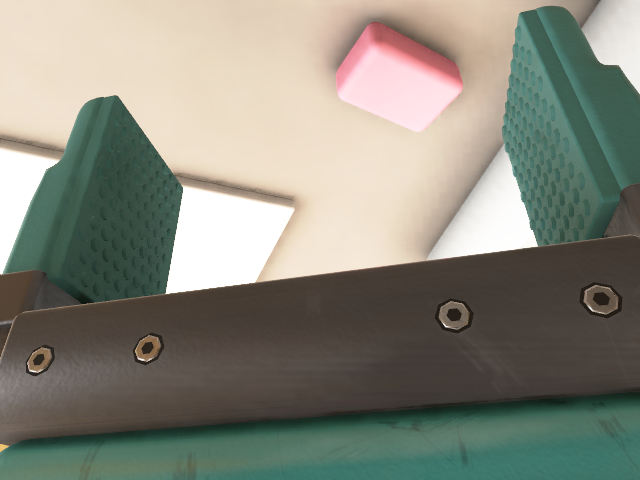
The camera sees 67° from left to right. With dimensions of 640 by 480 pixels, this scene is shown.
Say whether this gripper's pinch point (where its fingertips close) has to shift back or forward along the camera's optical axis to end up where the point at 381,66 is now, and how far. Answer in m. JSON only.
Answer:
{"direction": "forward", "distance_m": 0.055}

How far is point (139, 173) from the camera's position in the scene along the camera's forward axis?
12.5 centimetres

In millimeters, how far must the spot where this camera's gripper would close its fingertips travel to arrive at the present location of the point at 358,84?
69

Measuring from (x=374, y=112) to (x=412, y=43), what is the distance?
30 millimetres

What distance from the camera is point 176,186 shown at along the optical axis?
0.474 feet

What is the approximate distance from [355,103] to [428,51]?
3.5cm

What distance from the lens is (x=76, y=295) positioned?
3.83 inches

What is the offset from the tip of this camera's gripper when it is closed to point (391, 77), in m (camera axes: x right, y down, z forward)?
(0.027, -0.030, 0.059)

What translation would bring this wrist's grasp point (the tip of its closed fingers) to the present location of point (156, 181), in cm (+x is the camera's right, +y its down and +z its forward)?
(-4.5, 1.7, 0.5)

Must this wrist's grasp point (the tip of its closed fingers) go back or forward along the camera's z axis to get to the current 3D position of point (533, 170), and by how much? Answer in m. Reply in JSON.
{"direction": "back", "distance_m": 0.018}

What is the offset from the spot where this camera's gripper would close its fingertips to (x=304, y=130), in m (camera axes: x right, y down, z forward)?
(-0.008, -0.020, 0.105)

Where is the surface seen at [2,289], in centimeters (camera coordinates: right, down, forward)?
(-5.9, 0.9, 8.9)

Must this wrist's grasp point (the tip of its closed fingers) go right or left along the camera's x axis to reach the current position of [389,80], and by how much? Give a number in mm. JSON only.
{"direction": "right", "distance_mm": 27}

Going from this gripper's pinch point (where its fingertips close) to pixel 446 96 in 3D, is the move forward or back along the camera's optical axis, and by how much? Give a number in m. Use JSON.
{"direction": "forward", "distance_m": 0.068}

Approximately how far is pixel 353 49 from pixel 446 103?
0.04 meters

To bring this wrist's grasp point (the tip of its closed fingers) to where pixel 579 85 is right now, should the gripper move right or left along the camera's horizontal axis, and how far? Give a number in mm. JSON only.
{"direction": "right", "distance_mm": 47}

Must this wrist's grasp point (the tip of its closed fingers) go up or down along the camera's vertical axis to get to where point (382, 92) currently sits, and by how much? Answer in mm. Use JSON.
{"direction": "up", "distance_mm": 26}

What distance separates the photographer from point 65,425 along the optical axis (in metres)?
0.07

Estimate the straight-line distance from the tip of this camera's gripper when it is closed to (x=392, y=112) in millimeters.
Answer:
82

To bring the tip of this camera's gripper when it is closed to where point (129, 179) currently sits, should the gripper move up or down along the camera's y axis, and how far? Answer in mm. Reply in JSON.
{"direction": "down", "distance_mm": 18}
